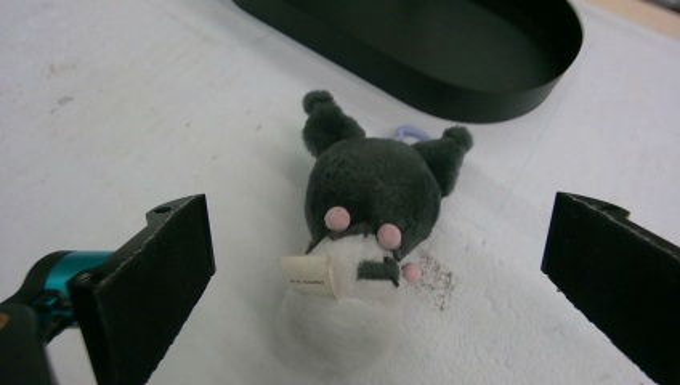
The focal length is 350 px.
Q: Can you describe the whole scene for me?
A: I'm looking down at a pale, slightly marked surface with a small dark grey and white plush toy lying on it. Behind the toy is part of a black container with rounded ends. My two black jaws are at the left and right edges of the view.
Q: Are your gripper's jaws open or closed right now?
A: My gripper's jaws are open, with a wide gap between them.
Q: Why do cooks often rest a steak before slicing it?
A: So it keeps more of its juices.
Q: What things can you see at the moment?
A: I can see a grey and white plush toy with small pink balls and a fabric tag, a black tray-like container, a pale surface and my own gripper.
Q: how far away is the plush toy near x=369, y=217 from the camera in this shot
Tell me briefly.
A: The camera sees the plush toy near x=369, y=217 at a depth of 14 cm.
